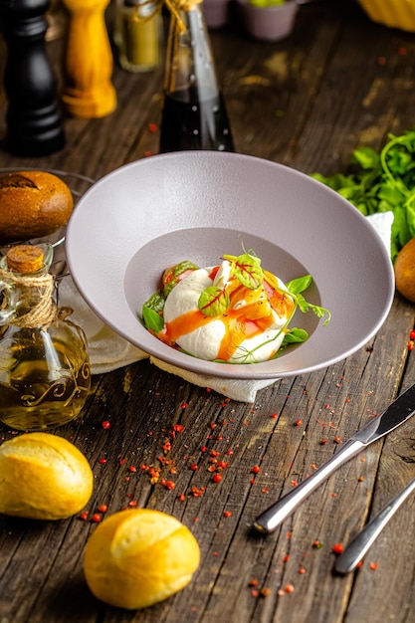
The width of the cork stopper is 26 mm.
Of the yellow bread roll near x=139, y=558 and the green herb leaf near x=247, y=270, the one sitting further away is the green herb leaf.
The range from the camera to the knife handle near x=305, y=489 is 958 mm.
